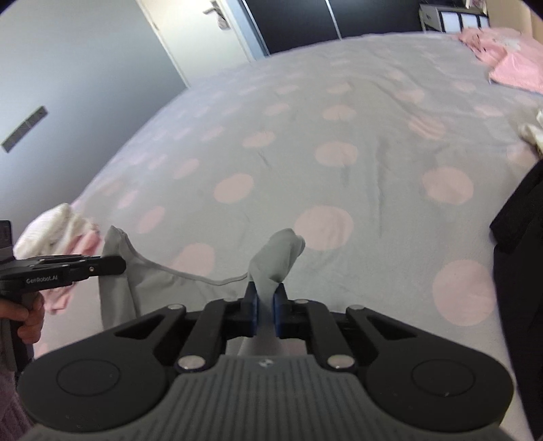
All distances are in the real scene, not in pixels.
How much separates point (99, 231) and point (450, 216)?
0.697 m

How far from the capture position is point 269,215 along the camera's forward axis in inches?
13.63

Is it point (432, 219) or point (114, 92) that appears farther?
point (114, 92)

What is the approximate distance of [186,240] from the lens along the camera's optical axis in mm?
377

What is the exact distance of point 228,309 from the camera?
0.314 ft

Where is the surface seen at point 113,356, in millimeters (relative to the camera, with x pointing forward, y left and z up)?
(51, 40, -33)

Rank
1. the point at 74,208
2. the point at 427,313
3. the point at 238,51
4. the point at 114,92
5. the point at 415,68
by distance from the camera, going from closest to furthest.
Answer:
the point at 427,313 → the point at 415,68 → the point at 74,208 → the point at 114,92 → the point at 238,51

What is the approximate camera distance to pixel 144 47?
5.962 feet

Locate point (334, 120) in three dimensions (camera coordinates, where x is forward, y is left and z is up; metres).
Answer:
(0.455, -0.129, 0.213)

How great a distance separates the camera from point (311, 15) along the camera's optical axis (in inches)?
61.75

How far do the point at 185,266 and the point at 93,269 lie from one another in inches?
5.85

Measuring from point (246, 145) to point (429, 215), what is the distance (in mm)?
387

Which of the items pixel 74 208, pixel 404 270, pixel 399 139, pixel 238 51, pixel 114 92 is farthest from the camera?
pixel 238 51

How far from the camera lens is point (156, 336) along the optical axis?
0.211 feet

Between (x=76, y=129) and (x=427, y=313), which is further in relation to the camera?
(x=76, y=129)

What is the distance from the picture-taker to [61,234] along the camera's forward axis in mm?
465

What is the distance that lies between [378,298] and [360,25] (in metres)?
2.292

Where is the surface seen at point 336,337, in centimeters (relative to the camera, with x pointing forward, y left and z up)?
(6.8, -2.0, -3.2)

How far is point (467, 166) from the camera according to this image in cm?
26.5

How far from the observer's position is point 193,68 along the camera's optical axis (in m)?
2.246

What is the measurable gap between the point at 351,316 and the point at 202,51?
109.78 inches

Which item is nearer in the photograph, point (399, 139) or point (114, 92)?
point (399, 139)

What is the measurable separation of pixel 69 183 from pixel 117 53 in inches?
49.90
